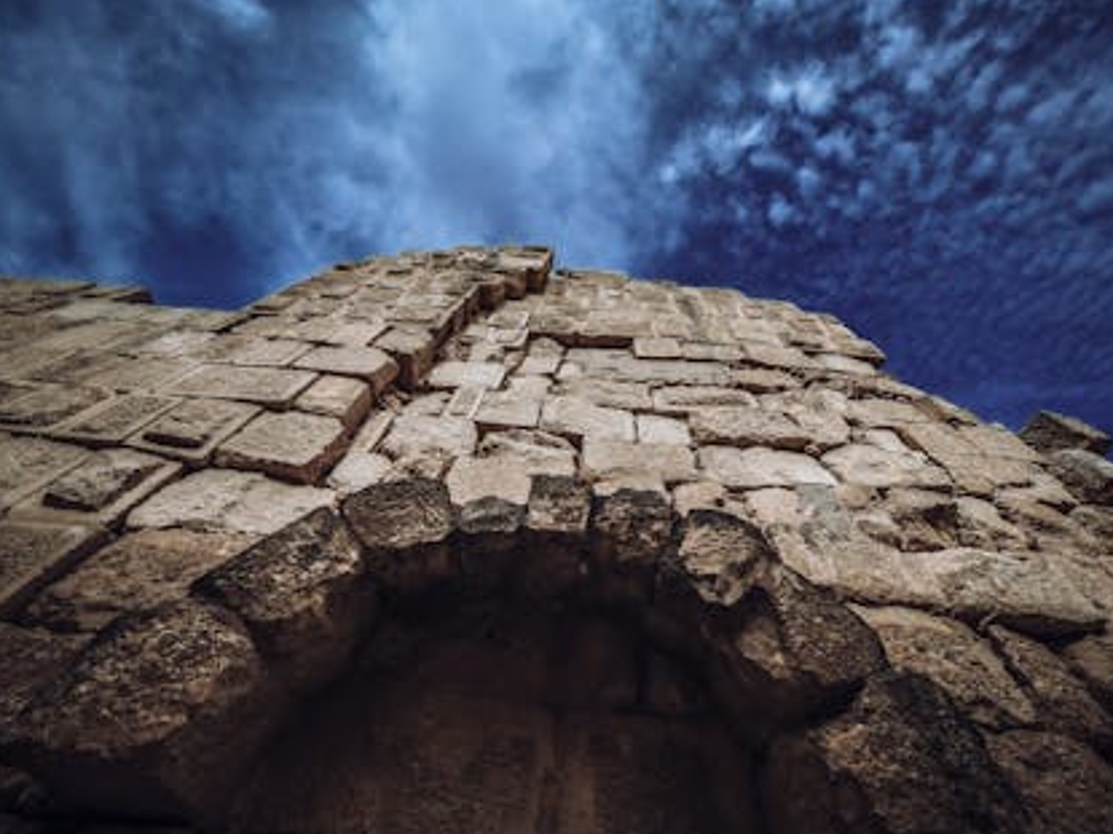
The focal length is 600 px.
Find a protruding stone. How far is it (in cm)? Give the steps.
Pixel: (148, 717)
Opposite edges: (33, 773), (258, 661)
Span in the image = √((258 - 33)² + (773 - 661)²) = 251 px
Actual span ≈ 50.0 cm
Depth = focal length × actual span / span in the image = 600 × 50.0 / 251 = 119.5 cm
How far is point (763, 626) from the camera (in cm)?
146.4
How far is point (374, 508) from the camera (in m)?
1.617
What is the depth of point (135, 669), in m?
1.212
